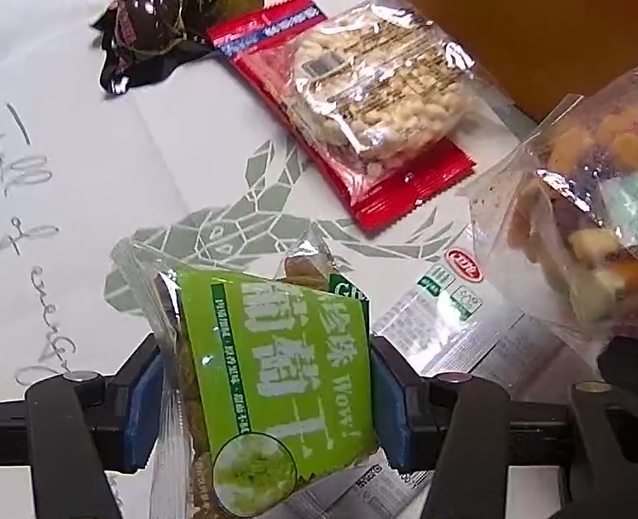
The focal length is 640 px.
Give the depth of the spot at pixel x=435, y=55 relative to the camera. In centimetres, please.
27.8 centimetres.
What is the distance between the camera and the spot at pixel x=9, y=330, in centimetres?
25.6 centimetres.
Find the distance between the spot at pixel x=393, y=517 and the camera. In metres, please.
0.221 metres.
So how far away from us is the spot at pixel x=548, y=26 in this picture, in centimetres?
24.9 centimetres.
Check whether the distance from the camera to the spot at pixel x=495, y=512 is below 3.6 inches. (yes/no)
Yes.
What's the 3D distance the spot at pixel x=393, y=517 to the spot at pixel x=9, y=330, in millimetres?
178 millimetres.
